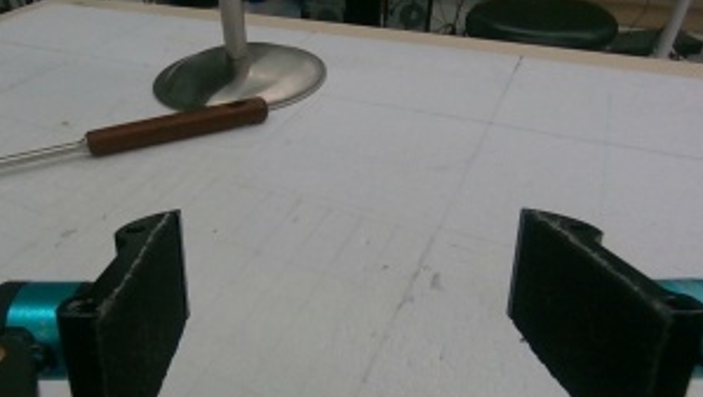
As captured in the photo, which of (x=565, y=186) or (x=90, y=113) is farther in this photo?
(x=90, y=113)

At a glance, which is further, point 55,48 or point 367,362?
point 55,48

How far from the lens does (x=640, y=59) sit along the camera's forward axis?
45.5 cm

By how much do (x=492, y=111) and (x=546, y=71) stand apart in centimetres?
9.1

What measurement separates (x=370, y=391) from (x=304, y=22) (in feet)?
1.481

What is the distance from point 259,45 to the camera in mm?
469

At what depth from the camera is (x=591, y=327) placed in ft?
0.278

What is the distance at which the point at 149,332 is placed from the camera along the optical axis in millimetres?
79

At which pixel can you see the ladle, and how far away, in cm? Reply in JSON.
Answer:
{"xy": [175, 128], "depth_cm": 34.4}

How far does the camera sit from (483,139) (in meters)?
0.351

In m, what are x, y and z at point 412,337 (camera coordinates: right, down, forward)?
(0.025, 0.059, 0.218)

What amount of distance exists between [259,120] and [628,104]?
264 millimetres

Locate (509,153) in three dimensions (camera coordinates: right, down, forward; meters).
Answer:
(0.098, -0.028, 0.336)

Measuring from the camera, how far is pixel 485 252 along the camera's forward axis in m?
0.262

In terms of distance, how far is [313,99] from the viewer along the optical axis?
0.401 metres

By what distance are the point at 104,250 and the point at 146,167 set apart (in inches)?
3.17

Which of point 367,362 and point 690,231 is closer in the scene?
point 367,362

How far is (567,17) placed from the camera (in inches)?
46.55
